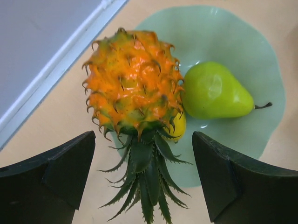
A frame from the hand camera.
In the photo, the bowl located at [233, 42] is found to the right of the gripper.
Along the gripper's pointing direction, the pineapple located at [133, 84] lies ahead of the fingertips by 32 mm.
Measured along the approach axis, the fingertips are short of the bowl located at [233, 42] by 140 mm.
